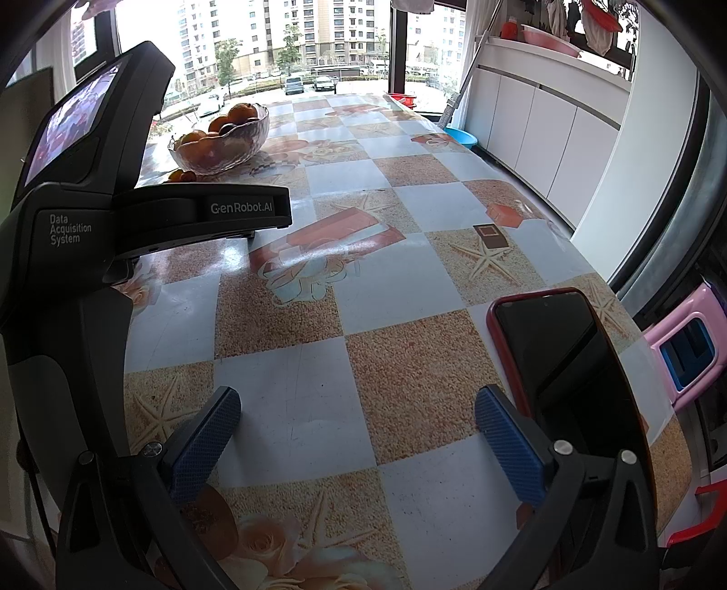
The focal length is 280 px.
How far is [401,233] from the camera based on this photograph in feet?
0.58

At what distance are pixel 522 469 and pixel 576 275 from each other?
6.25 inches

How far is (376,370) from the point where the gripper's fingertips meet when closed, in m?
0.01

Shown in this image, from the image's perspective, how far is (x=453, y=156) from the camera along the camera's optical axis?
25.7cm

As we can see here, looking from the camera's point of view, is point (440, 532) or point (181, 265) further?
point (181, 265)

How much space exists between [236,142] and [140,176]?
0.705 ft

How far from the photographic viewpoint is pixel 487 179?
229 millimetres

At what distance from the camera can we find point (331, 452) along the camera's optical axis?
101mm

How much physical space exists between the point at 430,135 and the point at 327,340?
30.6cm

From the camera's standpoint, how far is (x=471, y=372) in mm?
121

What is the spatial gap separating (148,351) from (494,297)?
0.659 ft

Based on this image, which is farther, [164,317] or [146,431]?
[164,317]

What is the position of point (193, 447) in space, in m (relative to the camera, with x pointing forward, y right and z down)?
(0.068, -0.051, 0.043)

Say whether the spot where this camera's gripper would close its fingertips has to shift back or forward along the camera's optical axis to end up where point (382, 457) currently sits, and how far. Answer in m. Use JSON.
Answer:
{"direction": "back", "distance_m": 0.030}

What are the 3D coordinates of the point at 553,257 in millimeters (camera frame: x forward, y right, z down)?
(165, 144, -39)

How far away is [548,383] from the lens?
0.339ft

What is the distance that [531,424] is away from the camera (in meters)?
0.07

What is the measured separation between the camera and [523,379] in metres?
0.11

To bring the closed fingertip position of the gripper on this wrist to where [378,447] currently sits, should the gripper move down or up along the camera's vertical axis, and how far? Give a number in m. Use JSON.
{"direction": "down", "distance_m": 0.018}

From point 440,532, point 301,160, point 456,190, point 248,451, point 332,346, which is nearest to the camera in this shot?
point 440,532

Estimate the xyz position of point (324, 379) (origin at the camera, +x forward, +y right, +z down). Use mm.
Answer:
(120, -14, 30)

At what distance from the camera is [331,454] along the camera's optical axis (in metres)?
0.10

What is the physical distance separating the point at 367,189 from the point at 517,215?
0.13m

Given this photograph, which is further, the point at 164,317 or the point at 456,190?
the point at 456,190

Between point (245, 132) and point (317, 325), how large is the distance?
23.3cm

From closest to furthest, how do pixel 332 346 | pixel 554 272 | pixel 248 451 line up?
1. pixel 248 451
2. pixel 332 346
3. pixel 554 272

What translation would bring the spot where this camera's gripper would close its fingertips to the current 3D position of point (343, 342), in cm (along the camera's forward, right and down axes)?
(0.2, -0.7, -2.1)
